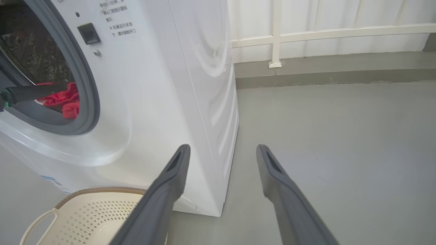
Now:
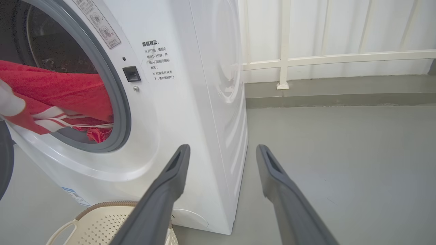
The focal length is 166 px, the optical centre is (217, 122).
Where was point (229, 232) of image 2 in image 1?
[218, 214]
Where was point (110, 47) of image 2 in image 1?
[60, 0]
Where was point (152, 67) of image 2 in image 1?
[107, 19]
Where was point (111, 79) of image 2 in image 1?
[66, 42]
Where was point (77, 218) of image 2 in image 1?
[57, 207]
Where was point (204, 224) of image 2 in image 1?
[193, 207]
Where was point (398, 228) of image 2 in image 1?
[391, 204]
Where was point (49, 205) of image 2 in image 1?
[32, 195]
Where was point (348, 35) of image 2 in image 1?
[344, 8]
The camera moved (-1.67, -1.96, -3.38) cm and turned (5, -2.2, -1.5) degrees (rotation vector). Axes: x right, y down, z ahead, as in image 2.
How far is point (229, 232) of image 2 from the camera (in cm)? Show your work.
Same point in image 1: (218, 214)
Lens distortion: small
Without the rotation = (218, 214) rotated by (-5, 2.2, 1.5) degrees = (222, 234)
Parallax in x = 222 - 229 = -7 px, too small to triangulate
Estimated depth: about 39.6 cm
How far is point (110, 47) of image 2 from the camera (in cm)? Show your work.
Same point in image 1: (60, 0)
Lens distortion: too large to triangulate
Estimated depth: about 21.3 cm
